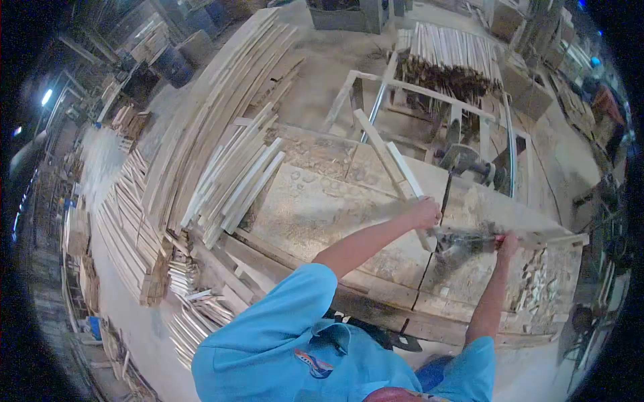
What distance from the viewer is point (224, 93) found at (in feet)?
5.00

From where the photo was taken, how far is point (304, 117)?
6.098 feet

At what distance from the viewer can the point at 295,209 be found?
707 millimetres

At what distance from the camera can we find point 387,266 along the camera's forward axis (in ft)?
1.95

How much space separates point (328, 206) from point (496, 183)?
2.446 feet

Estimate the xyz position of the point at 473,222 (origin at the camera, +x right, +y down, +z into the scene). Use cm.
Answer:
(51.4, 10.5, 58.1)

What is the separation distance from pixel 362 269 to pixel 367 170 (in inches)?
13.27

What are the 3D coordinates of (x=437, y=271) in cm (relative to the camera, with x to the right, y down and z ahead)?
(35.6, 25.4, 56.0)

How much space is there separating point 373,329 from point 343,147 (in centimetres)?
64.7

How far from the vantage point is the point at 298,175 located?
752 mm

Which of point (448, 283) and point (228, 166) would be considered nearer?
point (448, 283)

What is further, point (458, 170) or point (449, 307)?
point (458, 170)

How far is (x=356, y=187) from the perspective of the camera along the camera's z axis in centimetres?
69.1

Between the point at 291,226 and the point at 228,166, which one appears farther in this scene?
the point at 228,166

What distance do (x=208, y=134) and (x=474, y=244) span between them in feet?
6.42

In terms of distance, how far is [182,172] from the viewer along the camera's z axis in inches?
57.39

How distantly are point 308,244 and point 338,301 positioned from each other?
0.21 m

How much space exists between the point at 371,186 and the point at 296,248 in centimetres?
32.7

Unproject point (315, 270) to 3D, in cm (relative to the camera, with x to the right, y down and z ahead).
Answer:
(-1.8, 13.0, 32.9)

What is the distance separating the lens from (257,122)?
2.787 feet

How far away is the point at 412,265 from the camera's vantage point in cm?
58.3
